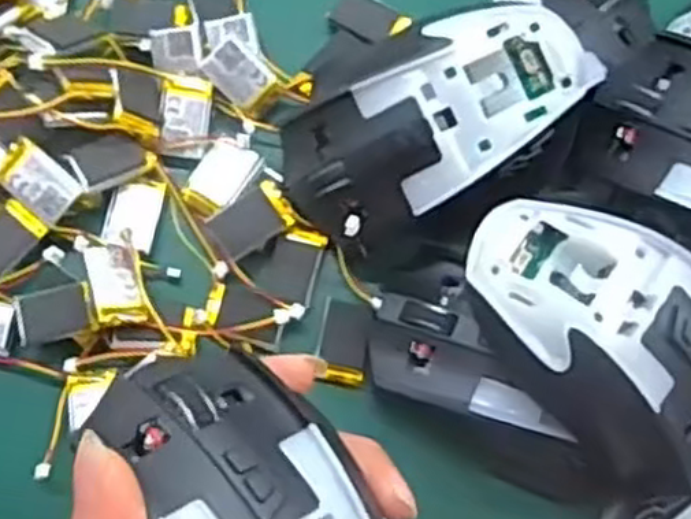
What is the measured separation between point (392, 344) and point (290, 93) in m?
0.111

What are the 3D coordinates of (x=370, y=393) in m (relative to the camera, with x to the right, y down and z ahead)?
(0.010, 0.053, 0.381)

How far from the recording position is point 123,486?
0.230m

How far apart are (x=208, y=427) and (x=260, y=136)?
168 mm

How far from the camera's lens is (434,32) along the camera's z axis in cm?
35.6

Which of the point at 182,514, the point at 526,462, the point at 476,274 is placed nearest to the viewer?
the point at 182,514

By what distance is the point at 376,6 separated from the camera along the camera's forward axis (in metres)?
0.417

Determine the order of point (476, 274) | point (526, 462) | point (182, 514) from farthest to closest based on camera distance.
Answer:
point (526, 462)
point (476, 274)
point (182, 514)

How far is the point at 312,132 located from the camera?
37.6 cm

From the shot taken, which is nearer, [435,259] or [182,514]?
[182,514]

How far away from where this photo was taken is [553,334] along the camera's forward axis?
31.7 cm

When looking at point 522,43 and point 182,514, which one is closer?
point 182,514

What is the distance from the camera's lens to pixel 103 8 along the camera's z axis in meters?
0.406

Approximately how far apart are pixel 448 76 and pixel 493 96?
0.059 feet

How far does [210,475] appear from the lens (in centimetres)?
24.4

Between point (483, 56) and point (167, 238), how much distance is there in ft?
0.474

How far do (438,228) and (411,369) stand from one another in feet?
0.190

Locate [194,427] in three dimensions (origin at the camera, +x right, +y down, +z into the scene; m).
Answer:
(-0.040, 0.044, 0.253)

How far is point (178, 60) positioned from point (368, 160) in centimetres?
9.7

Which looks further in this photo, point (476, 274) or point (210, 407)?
point (476, 274)

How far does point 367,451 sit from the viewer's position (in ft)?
0.926

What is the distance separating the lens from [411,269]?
15.14 inches

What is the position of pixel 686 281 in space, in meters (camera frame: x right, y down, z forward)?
(0.114, 0.008, 0.330)
